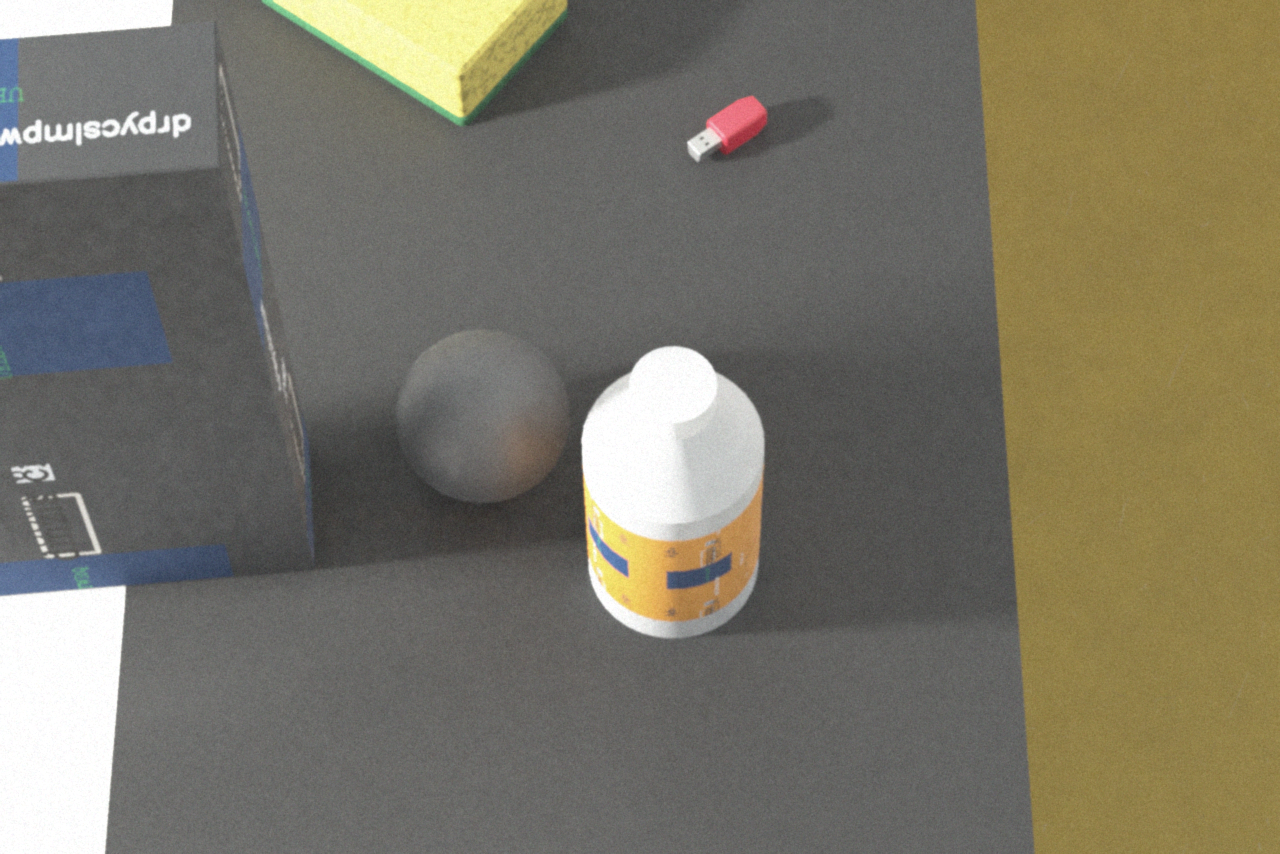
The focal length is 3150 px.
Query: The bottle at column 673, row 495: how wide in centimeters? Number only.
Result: 6
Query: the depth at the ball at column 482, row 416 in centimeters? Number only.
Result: 117
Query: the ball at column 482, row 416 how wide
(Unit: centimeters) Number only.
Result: 7
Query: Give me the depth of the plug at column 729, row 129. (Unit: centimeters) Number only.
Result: 129
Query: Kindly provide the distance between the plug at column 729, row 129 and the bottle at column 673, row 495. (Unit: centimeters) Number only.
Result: 24
